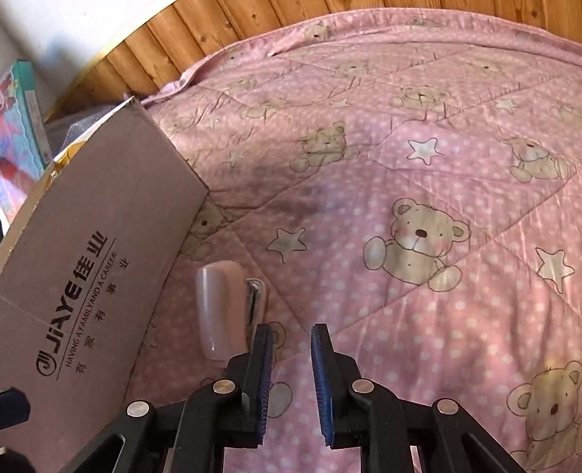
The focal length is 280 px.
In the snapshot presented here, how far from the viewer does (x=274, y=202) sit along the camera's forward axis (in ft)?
0.722

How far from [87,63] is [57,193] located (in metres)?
0.746

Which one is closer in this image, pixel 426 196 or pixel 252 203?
pixel 426 196

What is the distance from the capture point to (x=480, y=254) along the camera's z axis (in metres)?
0.135

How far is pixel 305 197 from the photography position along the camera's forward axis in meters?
0.209

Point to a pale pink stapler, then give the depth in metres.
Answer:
[222,310], 0.136 metres

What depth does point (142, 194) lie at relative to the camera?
194mm

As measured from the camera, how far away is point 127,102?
17.5 centimetres

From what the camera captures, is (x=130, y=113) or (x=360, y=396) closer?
(x=360, y=396)

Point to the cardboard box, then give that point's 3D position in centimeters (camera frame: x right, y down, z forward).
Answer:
(84, 286), at (-13.8, 3.0, 14.9)

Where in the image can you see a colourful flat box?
[12,107]

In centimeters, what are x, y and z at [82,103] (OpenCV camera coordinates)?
(-67.8, -46.0, 66.1)

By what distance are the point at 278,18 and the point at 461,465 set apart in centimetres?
56.9

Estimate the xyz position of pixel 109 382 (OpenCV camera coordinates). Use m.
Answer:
(-0.135, 0.105, 0.155)

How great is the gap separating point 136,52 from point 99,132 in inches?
21.64

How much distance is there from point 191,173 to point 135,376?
0.595 ft

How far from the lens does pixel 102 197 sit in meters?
0.163

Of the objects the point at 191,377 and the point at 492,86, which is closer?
the point at 191,377

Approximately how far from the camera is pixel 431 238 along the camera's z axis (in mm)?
153

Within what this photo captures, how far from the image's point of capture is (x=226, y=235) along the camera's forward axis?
220mm
